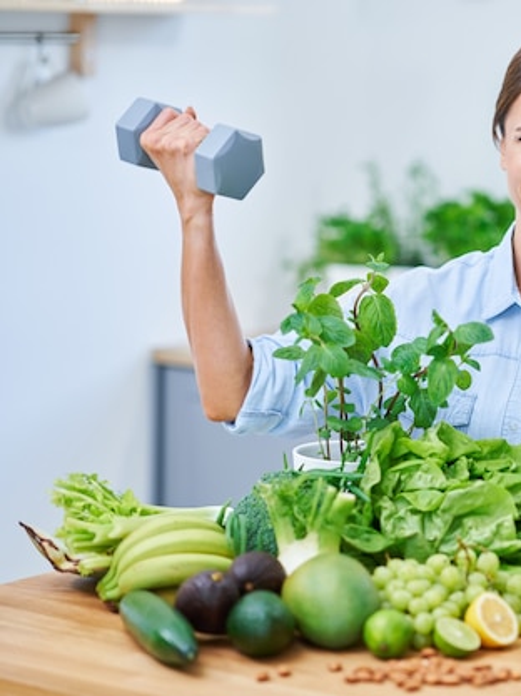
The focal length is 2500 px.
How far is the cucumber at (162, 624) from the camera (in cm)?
232.9
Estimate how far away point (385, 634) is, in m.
2.33
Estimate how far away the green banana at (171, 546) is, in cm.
245.1
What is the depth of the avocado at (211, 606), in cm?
235.9
